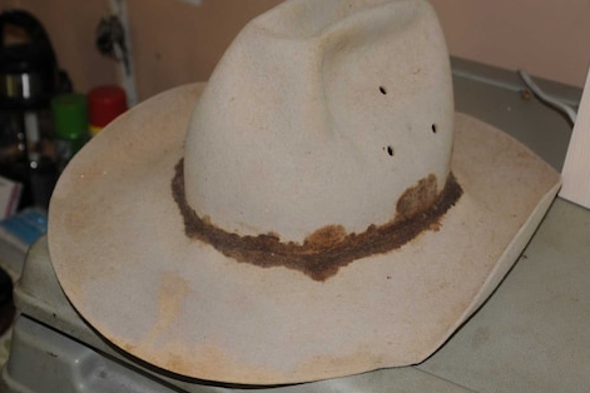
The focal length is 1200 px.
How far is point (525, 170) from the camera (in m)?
0.92
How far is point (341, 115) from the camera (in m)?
0.79
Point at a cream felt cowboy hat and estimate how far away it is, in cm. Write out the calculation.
Pixel: (300, 202)
Opposite edges: (59, 280), (502, 134)
Apparent size = √((502 − 59)² + (280 − 134)²) = 466 px
True size ≈ 31.2 cm
Depth = focal length × true size ÷ apparent size = 1200 × 31.2 ÷ 466 = 80.3 cm
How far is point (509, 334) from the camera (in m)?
0.78
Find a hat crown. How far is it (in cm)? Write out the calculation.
Pixel: (325, 114)
Opposite edges: (202, 217), (437, 21)
Apparent size = √((437 − 202)² + (217 − 21)²) = 306 px
True size ≈ 20.2 cm
Depth = focal length × true size ÷ apparent size = 1200 × 20.2 ÷ 306 = 79.2 cm
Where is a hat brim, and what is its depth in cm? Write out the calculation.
Pixel: (277, 306)
Opposite edges: (51, 260), (510, 264)
Apparent size = √((510 − 51)² + (264 − 260)²) = 459 px
True size ≈ 30.8 cm
Depth = focal length × true size ÷ apparent size = 1200 × 30.8 ÷ 459 = 80.5 cm
